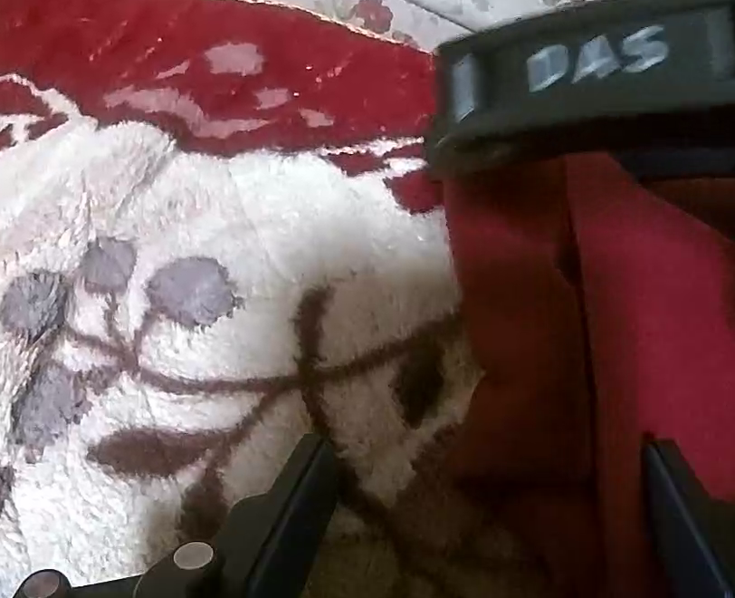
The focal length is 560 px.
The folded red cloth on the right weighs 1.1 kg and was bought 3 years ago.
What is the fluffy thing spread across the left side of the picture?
A plush blanket
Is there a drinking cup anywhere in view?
No, there is no drinking cup in view.
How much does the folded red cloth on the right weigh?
1.1 kg
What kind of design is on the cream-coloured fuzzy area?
It has brown stems and leaves with rounded greyish-purple shapes.
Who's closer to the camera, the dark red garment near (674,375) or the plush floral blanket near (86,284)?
The dark red garment
